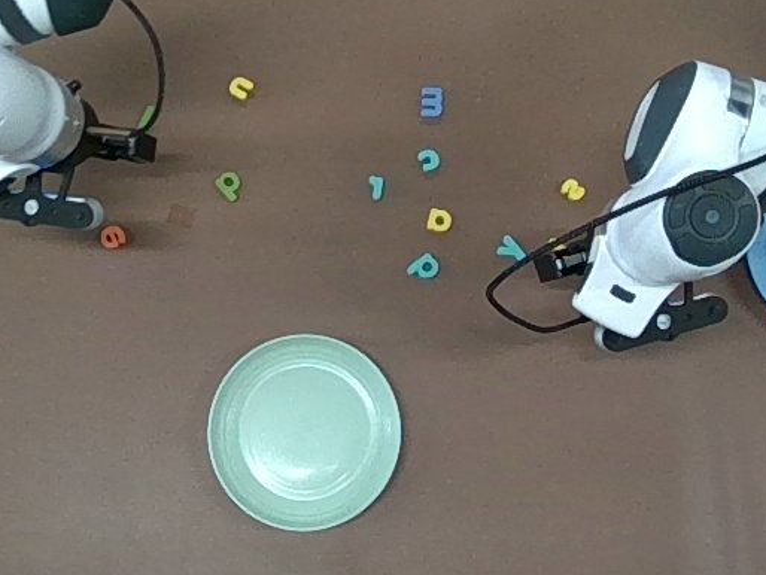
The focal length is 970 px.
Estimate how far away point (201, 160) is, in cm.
113.8
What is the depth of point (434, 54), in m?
1.178
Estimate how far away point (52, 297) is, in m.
1.082
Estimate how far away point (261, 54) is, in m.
1.179
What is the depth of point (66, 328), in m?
1.067
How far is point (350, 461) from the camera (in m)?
1.017
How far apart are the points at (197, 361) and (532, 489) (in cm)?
37.9
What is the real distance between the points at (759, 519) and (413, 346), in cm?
39.2
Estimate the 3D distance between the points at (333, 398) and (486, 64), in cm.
44.0
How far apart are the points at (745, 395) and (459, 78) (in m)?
0.475
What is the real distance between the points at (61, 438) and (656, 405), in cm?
63.3
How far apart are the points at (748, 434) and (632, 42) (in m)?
0.471
